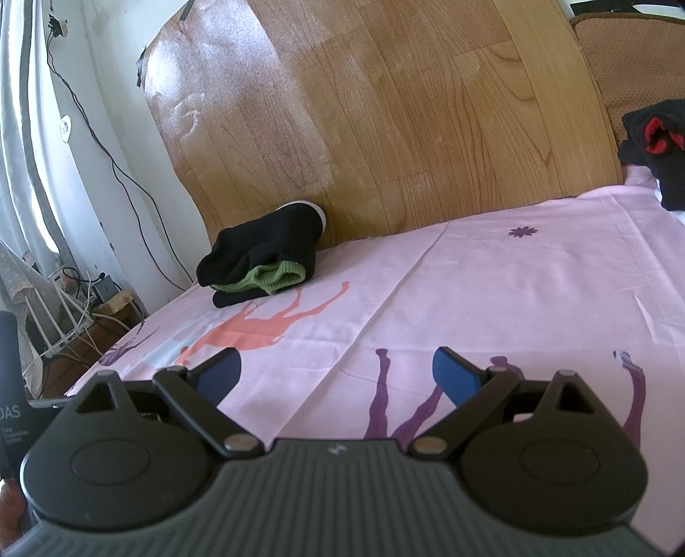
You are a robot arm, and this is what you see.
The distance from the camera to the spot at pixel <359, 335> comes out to 27 cm.
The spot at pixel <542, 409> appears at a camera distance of 6 cm.
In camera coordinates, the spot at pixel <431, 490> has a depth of 5 cm.
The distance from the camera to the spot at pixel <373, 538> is 4 cm.
